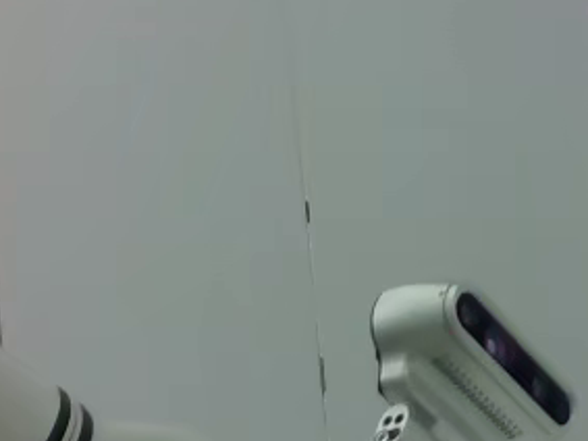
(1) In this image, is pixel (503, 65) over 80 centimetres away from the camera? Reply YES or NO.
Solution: YES
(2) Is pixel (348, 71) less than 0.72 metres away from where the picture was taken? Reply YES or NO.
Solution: NO
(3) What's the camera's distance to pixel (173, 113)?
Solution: approximately 147.3 centimetres
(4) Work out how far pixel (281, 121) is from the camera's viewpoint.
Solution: approximately 145.8 centimetres
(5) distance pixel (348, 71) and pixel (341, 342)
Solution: approximately 30.9 centimetres
